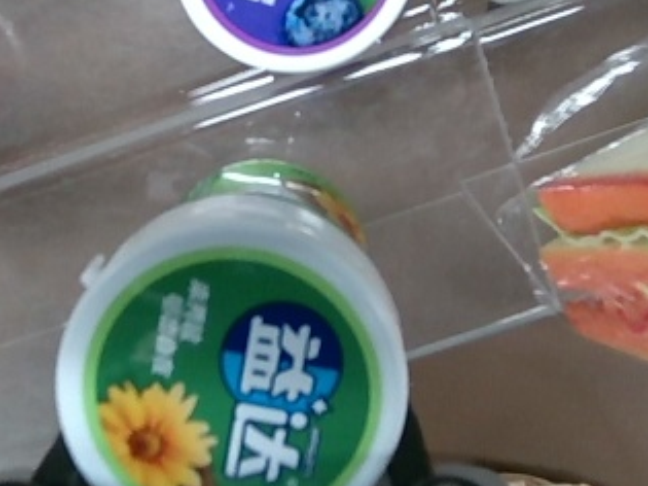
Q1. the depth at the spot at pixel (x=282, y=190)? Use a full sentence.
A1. From the viewpoint of this photo, the spot at pixel (x=282, y=190) is 18.0 cm away.

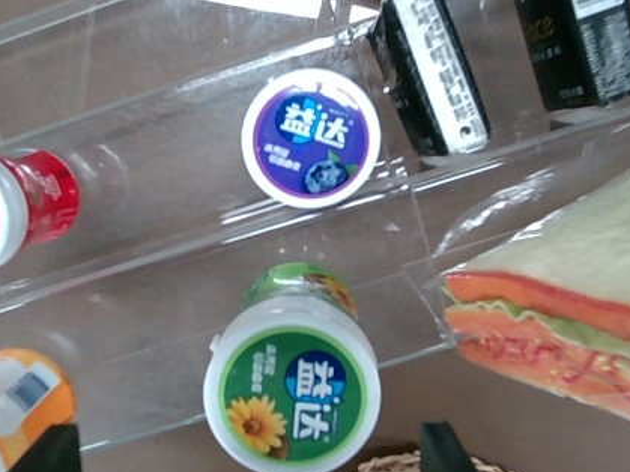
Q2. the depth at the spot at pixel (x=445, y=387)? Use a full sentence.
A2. From the viewpoint of this photo, the spot at pixel (x=445, y=387) is 41.6 cm away.

